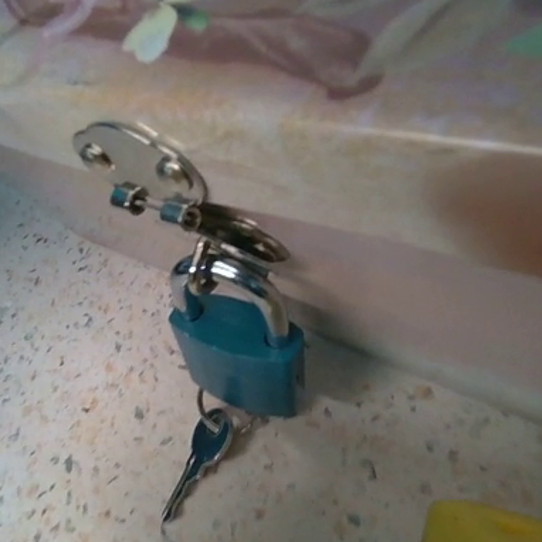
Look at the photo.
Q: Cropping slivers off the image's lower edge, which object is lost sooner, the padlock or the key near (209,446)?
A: The key.
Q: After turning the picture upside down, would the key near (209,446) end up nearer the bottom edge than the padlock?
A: No.
